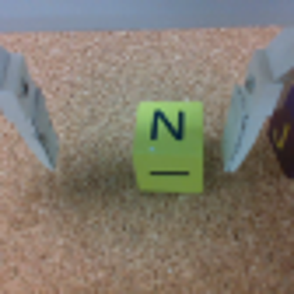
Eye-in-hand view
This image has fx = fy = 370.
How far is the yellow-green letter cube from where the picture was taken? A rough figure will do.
18 cm
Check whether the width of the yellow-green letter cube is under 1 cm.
no
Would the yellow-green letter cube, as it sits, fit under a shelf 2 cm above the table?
no
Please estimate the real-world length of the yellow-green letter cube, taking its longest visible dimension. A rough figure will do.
5 cm
